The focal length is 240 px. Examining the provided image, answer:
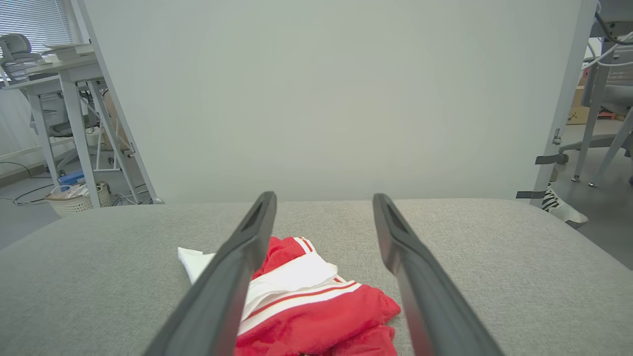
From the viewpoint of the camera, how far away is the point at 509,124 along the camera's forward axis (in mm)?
534

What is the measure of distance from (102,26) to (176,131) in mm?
340

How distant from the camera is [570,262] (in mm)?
295

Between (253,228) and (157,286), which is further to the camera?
(157,286)

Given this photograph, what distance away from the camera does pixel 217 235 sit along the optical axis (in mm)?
401

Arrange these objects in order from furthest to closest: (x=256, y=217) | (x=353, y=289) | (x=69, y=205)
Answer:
(x=69, y=205) → (x=353, y=289) → (x=256, y=217)

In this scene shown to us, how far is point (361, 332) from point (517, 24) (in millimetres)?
612

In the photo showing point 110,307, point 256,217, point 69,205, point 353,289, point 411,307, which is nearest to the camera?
point 411,307

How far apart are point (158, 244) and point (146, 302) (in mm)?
129

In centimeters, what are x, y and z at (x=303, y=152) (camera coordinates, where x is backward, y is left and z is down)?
(-67.5, 3.2, -7.2)

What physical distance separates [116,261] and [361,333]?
0.378 metres

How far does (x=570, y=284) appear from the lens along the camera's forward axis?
262mm

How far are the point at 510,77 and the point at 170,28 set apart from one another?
2.651 feet

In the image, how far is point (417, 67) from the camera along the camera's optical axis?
52.5 cm

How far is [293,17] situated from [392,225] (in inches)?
23.25

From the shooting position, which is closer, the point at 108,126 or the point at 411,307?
the point at 411,307

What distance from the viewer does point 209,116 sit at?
0.692 meters

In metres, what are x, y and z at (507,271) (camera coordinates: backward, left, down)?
(-0.286, -0.232, 0.113)

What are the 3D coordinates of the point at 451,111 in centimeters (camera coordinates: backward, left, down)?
(-54.8, -31.1, -15.3)

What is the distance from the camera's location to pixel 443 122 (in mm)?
563

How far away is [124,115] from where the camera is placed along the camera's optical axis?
772mm

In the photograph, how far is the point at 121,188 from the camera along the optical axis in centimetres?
170.9

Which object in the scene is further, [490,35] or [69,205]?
[69,205]
